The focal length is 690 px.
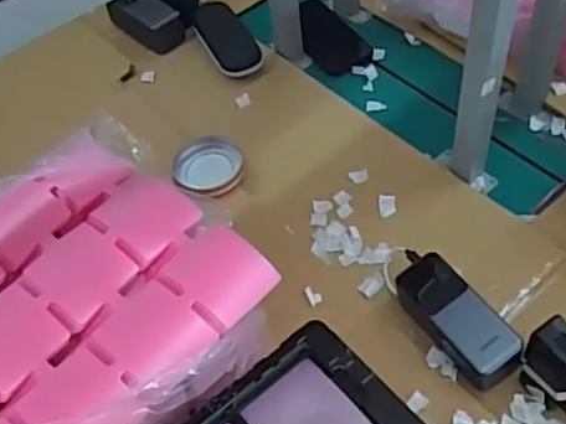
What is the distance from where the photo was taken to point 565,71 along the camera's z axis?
902 mm

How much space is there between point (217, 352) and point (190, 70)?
1.853 ft

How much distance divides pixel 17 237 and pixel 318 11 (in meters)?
0.620

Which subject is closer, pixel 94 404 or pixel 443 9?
pixel 94 404

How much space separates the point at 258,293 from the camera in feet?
2.052

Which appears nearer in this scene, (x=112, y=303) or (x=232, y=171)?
(x=112, y=303)

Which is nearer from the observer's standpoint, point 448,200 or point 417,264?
point 417,264

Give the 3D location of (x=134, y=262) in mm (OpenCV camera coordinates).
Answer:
(-138, 47, 643)

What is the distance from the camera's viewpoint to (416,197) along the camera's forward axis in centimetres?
83.0

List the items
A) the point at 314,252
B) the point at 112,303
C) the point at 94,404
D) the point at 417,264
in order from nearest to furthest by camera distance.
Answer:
the point at 94,404 → the point at 112,303 → the point at 417,264 → the point at 314,252

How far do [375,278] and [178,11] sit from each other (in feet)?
1.786

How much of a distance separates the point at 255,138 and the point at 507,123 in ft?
1.093

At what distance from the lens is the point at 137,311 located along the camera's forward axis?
2.017 feet

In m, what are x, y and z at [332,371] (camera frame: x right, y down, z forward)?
(0.040, 0.130, 0.565)

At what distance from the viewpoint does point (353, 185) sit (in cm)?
85.3

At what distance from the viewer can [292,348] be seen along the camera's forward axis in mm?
579

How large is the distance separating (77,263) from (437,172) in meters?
0.437

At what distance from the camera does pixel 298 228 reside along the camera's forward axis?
32.20 inches

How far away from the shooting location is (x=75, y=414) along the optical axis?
0.556m

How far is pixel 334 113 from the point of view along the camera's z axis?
3.043 ft

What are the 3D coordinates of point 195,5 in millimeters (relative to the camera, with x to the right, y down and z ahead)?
(-134, -318, 1065)

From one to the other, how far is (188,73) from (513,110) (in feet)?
1.516

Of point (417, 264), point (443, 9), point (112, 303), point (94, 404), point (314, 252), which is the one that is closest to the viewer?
point (94, 404)
